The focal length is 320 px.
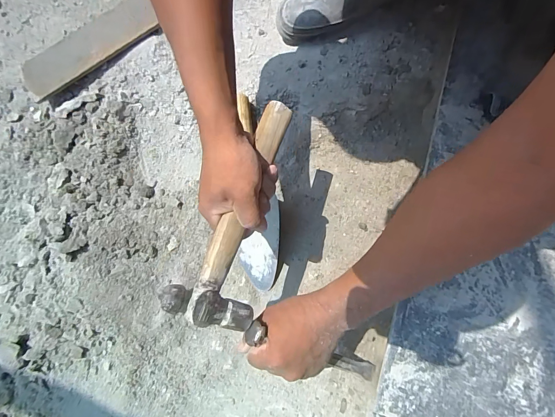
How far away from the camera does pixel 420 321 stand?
0.39 meters

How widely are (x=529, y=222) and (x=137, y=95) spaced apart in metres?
0.59

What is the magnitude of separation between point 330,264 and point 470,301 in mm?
191

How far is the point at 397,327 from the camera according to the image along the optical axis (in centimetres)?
38.9

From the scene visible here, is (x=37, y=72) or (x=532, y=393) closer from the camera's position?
(x=532, y=393)

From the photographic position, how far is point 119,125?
0.55 m

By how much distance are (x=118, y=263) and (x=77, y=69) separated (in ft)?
1.21

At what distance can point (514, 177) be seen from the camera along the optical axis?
21.8 cm

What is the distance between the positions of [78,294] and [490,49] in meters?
0.69

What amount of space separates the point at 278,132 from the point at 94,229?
317 mm

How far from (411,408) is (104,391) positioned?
1.373 ft

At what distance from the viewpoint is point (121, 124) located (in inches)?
21.89

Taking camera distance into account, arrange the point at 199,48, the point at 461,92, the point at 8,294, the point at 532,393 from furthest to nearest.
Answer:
the point at 8,294 → the point at 461,92 → the point at 532,393 → the point at 199,48

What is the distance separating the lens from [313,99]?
1.750ft

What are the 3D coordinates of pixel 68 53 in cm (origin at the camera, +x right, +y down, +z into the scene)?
(-38.3, -28.4, 59.4)

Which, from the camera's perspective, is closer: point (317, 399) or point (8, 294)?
point (317, 399)

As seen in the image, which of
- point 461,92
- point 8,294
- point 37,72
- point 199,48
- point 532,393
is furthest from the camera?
point 37,72

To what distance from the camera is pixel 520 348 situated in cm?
38.1

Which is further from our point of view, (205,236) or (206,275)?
(205,236)

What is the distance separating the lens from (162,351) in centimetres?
48.0

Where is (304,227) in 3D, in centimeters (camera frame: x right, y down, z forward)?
(4.3, 3.0, 52.5)

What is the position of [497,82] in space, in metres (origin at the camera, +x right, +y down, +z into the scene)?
(0.304, -0.174, 0.447)

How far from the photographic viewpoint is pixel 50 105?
1.966 feet
